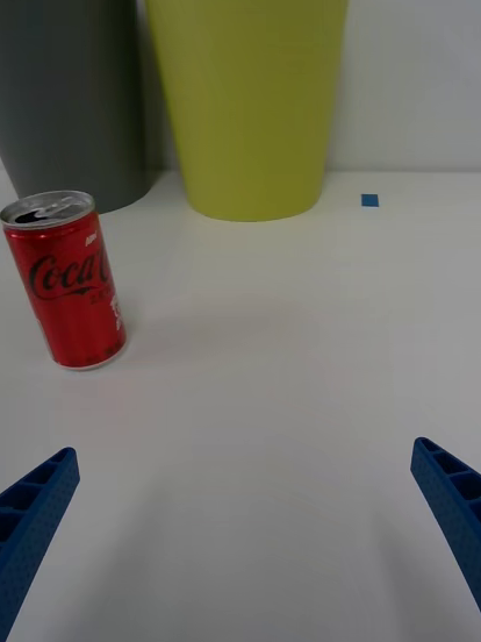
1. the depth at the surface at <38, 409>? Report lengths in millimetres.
271 millimetres, roughly.
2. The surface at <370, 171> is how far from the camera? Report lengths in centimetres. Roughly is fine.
Around 60 centimetres.
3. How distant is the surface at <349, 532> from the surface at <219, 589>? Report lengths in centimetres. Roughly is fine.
Approximately 6 centimetres.
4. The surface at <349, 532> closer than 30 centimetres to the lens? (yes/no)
yes
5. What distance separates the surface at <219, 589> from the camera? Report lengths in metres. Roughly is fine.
0.18 metres.
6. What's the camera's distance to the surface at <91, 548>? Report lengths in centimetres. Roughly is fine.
20 centimetres or so.
